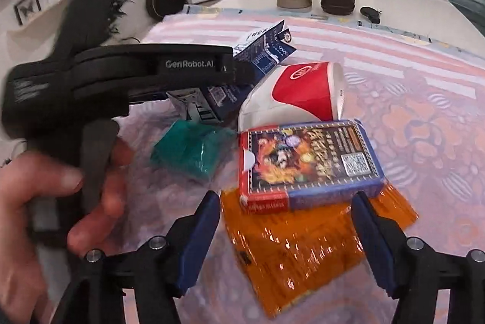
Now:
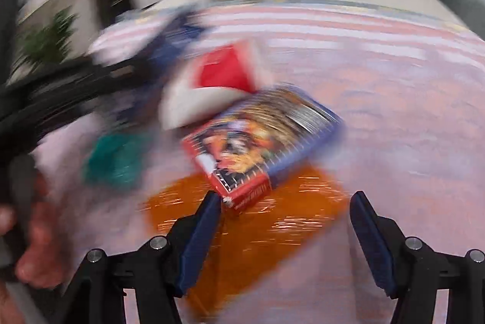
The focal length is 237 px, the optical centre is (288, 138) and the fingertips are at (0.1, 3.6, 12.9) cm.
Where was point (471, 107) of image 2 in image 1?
out of view
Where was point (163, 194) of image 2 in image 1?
[230, 191]
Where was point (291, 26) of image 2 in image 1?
[362, 49]
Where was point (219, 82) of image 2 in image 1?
[297, 98]
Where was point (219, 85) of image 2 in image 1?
[297, 102]
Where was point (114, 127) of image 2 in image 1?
[189, 117]
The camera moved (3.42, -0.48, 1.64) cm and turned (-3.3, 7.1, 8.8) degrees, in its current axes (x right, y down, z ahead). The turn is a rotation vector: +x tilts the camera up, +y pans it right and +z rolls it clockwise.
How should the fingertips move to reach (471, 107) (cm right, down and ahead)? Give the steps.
In image 1: out of view, so can't triangulate
Estimated depth ≈ 17.5 cm
Right of the camera ≈ 17.6 cm
Down from the camera ≈ -2.9 cm
Offset = (right, down, depth) - fingertips = (17.6, -2.9, 17.5) - (0.1, 3.6, 12.9) = (17.5, -6.5, 4.6) cm
If I closed now, would that point be between the fingertips? no
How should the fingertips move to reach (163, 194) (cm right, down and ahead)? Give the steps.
In image 1: (230, 191)
Lens distortion: too large to triangulate
Estimated depth ≈ 13.6 cm
Right of the camera ≈ -8.2 cm
Down from the camera ≈ 3.7 cm
Offset = (right, down, depth) - fingertips = (-8.2, 3.7, 13.6) - (0.1, 3.6, 12.9) = (-8.3, 0.1, 0.7) cm
If I closed now, would that point be between the fingertips? no
